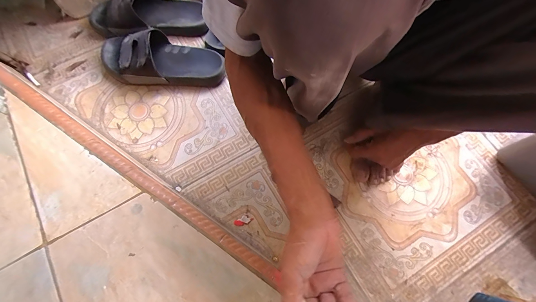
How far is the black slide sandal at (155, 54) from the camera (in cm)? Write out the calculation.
Opposite edges: (100, 55), (224, 59)
True span ≈ 26.3 cm
Span in the image = √((224 − 100)² + (59 − 55)²) = 124 px
Focal length ≈ 260 px
Depth = focal length × true span / span in the image = 260 × 26.3 / 124 = 55.1 cm
